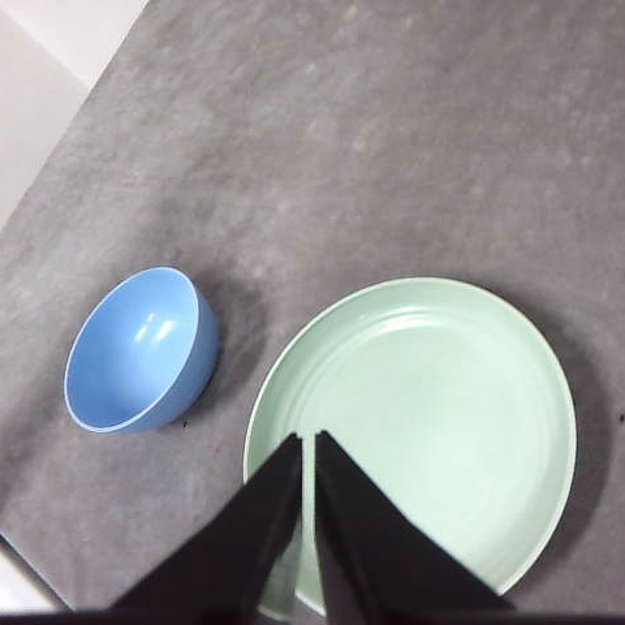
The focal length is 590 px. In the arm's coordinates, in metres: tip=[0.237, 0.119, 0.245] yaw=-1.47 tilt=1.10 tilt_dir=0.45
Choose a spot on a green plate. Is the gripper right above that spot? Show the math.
Green plate: at (432, 380)
Going straight down, the gripper lands at: (567, 610)
Error right in the image ≈ -0.044 m
Error up in the image ≈ 0.128 m
Image right, in the arm's axes = (cos(yaw), sin(yaw)) = (cos(-1.47), sin(-1.47)) = (0.101, -0.995)
Image up, in the arm's axes = (-sin(yaw), cos(yaw)) = (0.995, 0.101)
Move = error right × image right + error up × image up = -0.044 × (0.101, -0.995) + 0.128 × (0.995, 0.101) = (0.123, 0.057) m
Goal = tip + move = (0.237, 0.119) + (0.123, 0.057) = (0.360, 0.176) m
Length of the move = √(0.123² + 0.057²) = 0.136 m
Lined up (within 0.02 m)? 0.136 ≥ 0.02, so no
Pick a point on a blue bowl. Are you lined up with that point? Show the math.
Blue bowl: at (143, 354)
Going straight down, the gripper lands at: (567, 610)
Error right in the image ≈ -0.293 m
Error up in the image ≈ 0.218 m
Image right, in the arm's axes = (cos(yaw), sin(yaw)) = (cos(-1.47), sin(-1.47)) = (0.101, -0.995)
Image up, in the arm's axes = (-sin(yaw), cos(yaw)) = (0.995, 0.101)
Move = error right × image right + error up × image up = -0.293 × (0.101, -0.995) + 0.218 × (0.995, 0.101) = (0.187, 0.314) m
Goal = tip + move = (0.237, 0.119) + (0.187, 0.314) = (0.424, 0.433) m
Length of the move = √(0.187² + 0.314²) = 0.365 m
Lined up (within 0.02 m)? 0.365 ≥ 0.02, so no
